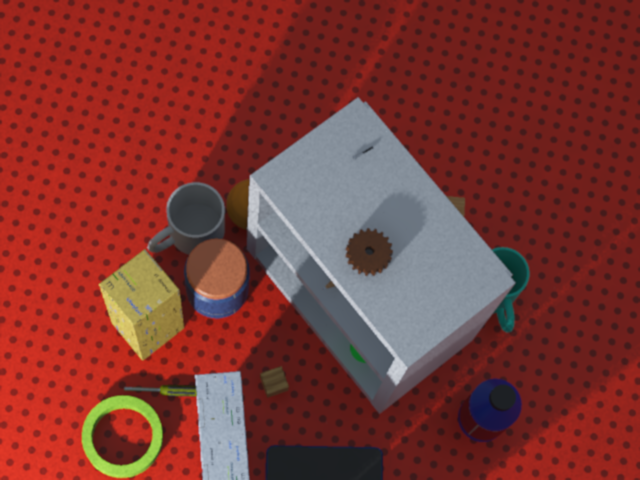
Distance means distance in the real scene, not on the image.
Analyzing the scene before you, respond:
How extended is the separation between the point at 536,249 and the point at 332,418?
357 millimetres

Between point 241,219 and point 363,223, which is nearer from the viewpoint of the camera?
point 363,223

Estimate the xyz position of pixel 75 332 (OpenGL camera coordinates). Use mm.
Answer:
(-314, -119, -1826)

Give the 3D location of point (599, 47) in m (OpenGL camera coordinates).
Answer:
(0.390, 0.269, -1.988)

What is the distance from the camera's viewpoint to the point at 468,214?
6.250 ft

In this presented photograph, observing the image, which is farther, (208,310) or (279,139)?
(279,139)

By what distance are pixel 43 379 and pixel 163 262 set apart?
21.5 centimetres

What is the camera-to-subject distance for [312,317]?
6.012 ft

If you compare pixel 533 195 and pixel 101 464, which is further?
pixel 533 195

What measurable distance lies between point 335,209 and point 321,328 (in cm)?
28.3

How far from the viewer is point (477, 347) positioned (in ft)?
6.080

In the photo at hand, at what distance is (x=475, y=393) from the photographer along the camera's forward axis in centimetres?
172.5

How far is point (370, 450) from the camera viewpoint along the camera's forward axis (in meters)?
1.797

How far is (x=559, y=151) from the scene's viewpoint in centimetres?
193.9

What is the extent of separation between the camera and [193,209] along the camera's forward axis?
6.164ft

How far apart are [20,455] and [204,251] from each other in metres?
0.344

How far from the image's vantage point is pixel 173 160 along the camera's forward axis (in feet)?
6.236

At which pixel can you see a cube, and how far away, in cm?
[274, 381], 179.5 cm
